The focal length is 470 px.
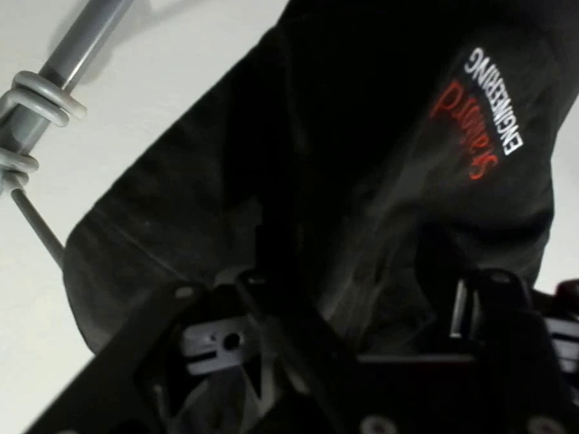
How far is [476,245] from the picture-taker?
7.71 inches

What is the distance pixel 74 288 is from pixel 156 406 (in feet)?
0.311

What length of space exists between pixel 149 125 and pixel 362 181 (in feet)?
1.553

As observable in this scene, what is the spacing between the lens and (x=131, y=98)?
0.546 metres

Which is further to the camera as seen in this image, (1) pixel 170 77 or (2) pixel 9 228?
(1) pixel 170 77

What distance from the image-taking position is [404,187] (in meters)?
0.167

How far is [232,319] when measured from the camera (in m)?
0.117

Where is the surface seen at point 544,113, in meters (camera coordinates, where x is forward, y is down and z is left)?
(0.188, -0.040, -0.099)

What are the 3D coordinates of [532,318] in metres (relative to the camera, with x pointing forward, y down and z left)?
(0.103, 0.021, -0.051)

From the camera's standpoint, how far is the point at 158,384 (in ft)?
0.302

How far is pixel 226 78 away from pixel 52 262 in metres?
0.458

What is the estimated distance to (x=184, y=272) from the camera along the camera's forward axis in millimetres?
153

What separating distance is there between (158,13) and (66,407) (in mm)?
553

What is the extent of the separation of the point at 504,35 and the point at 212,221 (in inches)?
4.35

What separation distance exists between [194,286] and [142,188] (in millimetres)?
49

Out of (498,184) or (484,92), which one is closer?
(484,92)

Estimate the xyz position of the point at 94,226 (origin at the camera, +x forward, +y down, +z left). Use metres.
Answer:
(0.157, 0.003, 0.066)

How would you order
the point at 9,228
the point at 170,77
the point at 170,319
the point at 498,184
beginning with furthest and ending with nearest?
the point at 170,77
the point at 9,228
the point at 498,184
the point at 170,319

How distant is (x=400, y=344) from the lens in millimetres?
199

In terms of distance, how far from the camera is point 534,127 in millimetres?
190

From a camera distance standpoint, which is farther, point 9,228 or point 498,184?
point 9,228

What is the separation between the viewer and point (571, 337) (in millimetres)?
119

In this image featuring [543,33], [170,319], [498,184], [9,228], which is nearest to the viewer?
[170,319]
